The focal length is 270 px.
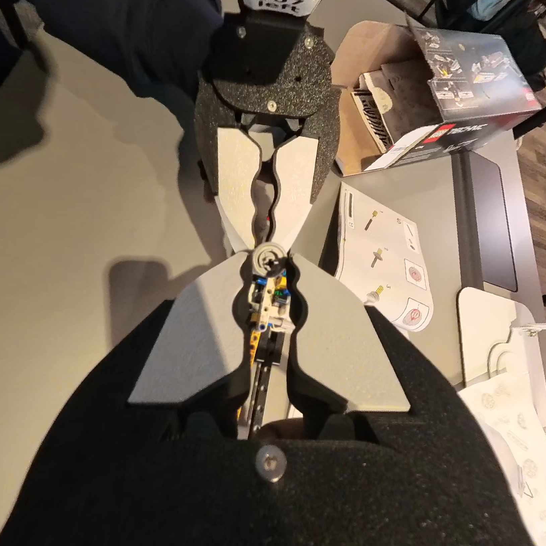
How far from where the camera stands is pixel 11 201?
0.218m

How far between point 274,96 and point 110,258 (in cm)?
18.4

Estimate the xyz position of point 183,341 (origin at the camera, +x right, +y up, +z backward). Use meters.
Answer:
(-0.026, -0.020, -0.079)

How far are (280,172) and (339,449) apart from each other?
158mm

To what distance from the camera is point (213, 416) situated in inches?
2.73

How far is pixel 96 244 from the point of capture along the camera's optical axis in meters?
0.233

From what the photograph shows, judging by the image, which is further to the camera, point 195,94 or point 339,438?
point 195,94

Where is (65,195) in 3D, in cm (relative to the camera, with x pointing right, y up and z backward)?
(-18.1, 6.7, -23.4)

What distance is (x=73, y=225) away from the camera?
23.0cm

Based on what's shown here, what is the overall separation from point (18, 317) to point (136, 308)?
3.13 inches

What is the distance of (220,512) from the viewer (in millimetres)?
43

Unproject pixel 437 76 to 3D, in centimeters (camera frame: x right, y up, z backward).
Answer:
(19.8, 23.7, -33.0)

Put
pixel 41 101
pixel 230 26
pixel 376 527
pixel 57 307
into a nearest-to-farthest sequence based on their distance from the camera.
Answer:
pixel 376 527
pixel 230 26
pixel 57 307
pixel 41 101

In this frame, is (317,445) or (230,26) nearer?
(317,445)

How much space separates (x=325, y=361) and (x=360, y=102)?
45.6cm

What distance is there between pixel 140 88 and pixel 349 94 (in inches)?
11.47

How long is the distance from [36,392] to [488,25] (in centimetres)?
245.2

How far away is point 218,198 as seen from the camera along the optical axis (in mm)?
172

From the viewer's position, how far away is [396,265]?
12.27 inches

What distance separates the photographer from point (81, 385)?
0.066m

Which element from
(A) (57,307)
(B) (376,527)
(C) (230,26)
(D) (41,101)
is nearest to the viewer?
(B) (376,527)

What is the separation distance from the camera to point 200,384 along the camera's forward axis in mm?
67

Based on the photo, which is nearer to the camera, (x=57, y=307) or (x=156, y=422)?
(x=156, y=422)
